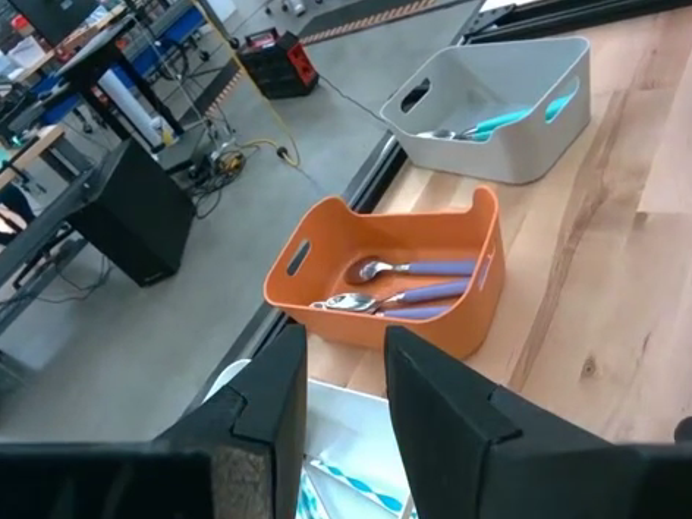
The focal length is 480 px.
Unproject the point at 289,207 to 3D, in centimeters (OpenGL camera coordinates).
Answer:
(-28.7, 26.1, -238.0)

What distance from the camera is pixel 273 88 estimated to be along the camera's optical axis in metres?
3.31

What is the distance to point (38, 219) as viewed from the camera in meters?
2.26

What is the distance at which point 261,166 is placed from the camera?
282.5cm

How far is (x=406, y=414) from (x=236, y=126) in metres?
3.57

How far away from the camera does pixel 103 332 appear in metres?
2.40

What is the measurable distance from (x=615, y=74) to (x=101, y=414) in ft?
6.99

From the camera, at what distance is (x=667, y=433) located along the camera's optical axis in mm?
304

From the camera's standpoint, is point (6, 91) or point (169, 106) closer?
point (6, 91)

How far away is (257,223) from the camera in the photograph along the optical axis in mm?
2405

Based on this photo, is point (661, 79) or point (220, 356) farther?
point (220, 356)

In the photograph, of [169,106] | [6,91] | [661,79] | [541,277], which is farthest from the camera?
[169,106]

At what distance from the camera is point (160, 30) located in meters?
3.48

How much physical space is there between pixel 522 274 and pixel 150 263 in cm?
225.0

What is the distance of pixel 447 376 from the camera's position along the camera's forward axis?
0.263ft

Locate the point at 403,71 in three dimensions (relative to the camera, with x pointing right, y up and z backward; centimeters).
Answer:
(33.1, 109.6, -280.5)

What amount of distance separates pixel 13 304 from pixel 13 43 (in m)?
2.73

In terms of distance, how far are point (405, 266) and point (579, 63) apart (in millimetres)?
248

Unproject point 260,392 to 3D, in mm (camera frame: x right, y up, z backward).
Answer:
(-13, -20, -71)

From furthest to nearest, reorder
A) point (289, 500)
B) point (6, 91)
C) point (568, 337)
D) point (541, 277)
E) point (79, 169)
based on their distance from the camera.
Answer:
point (6, 91), point (79, 169), point (541, 277), point (568, 337), point (289, 500)

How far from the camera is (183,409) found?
1.75 metres

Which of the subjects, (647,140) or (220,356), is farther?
(220,356)

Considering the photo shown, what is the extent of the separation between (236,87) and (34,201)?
73.09 inches
